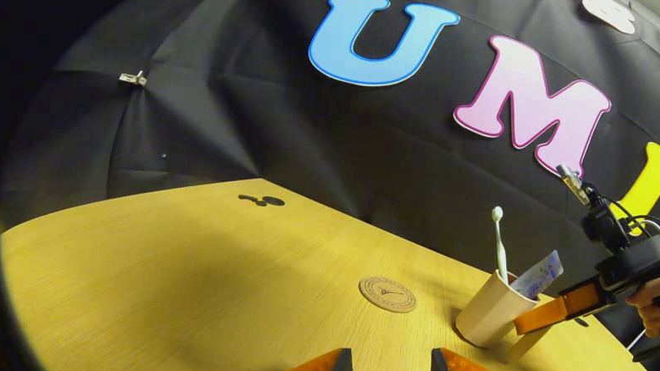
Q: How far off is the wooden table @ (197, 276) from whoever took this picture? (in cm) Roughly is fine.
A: 28 centimetres
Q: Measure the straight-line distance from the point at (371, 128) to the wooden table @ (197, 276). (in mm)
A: 489 millimetres
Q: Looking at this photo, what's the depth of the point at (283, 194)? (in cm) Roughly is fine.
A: 70 centimetres
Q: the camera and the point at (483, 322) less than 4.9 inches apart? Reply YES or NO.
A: NO
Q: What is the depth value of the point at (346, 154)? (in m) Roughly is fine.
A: 0.65 metres
